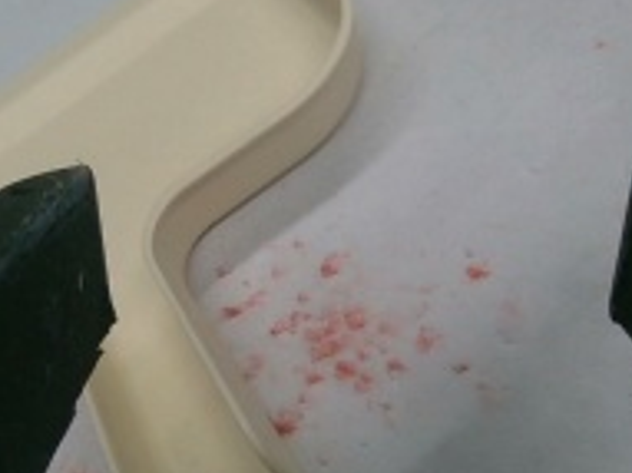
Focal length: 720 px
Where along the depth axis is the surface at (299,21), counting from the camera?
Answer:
Its depth is about 204 millimetres.
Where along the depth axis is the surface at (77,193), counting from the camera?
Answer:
Its depth is about 100 millimetres.
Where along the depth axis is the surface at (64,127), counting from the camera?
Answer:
Its depth is about 214 millimetres.
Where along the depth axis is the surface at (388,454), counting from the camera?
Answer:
Its depth is about 137 millimetres.
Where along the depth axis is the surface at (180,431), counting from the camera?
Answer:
Its depth is about 151 millimetres.
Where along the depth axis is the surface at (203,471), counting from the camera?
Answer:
Its depth is about 145 millimetres.
